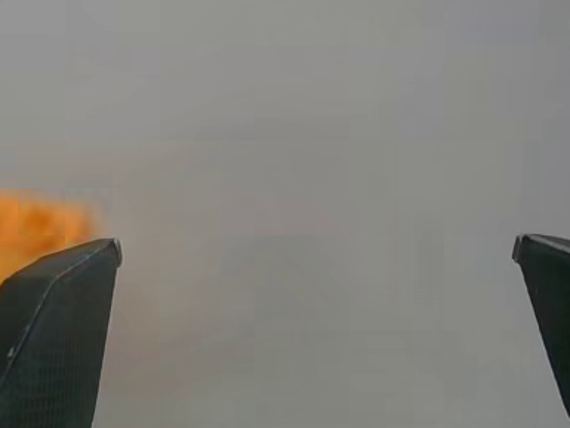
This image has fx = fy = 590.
1. which one closer to camera, the yellow-orange cube at <3, 245> or the spot at <12, 410>?
The spot at <12, 410>
2. which one closer to camera, the spot at <15, 347> or the spot at <564, 400>?
The spot at <15, 347>
3. camera to the spot at <95, 348> distance pls
Roughly 8.7 cm
4. Please report the distance between the lens and the spot at <95, 378>.
Roughly 8.5 cm
5. distance camera the spot at <24, 276>
Roughly 7.3 cm
6. How far back from the lens is the spot at <67, 335>?
Roughly 7.4 cm
7. What distance is there between the spot at <24, 276> and the yellow-orange cube at <3, 245>?
Roughly 6.4 cm
